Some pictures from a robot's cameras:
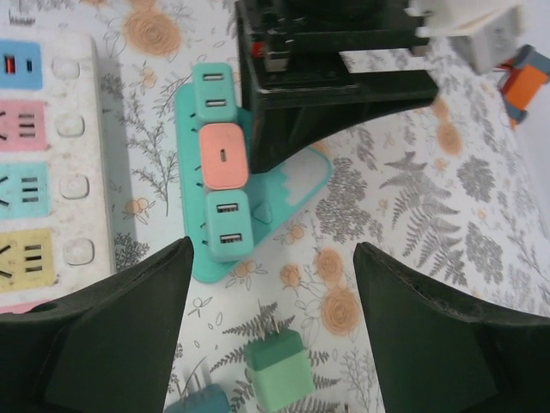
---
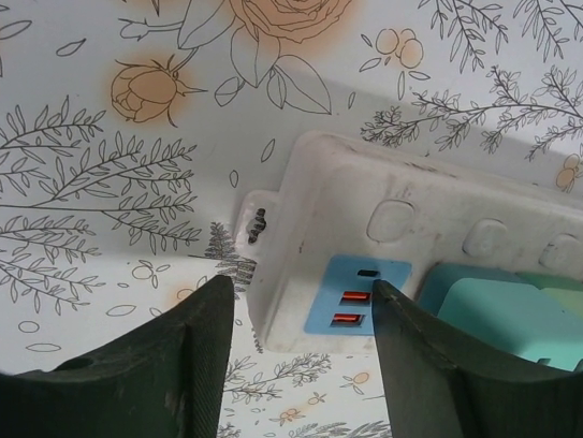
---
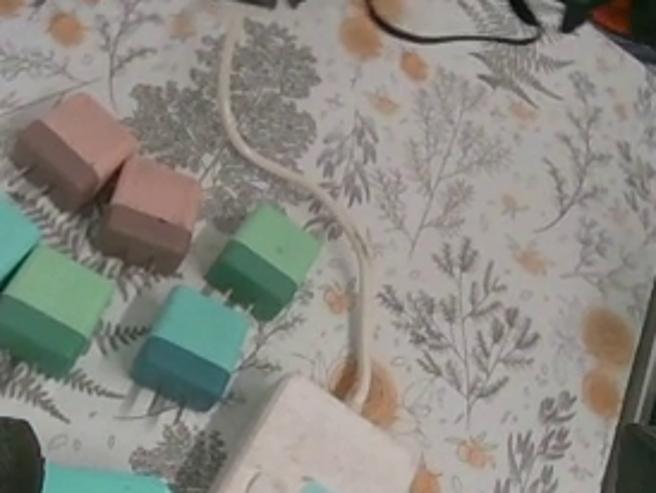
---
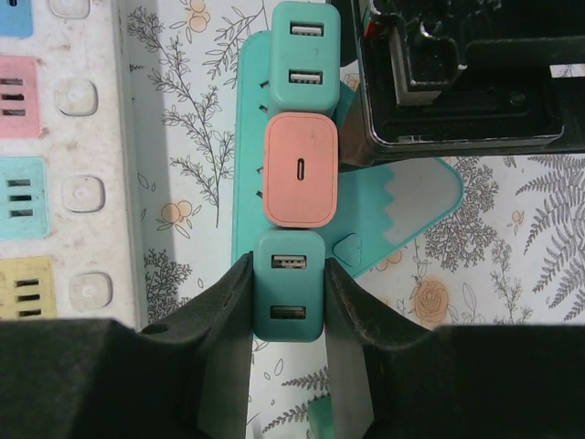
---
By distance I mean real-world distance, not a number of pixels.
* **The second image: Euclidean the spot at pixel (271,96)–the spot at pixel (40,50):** 2.6in.
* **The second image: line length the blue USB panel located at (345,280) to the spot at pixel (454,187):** 1.9in.
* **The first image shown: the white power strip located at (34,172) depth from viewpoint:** 8.2in.
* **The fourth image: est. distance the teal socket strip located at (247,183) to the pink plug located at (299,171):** 1.8in.
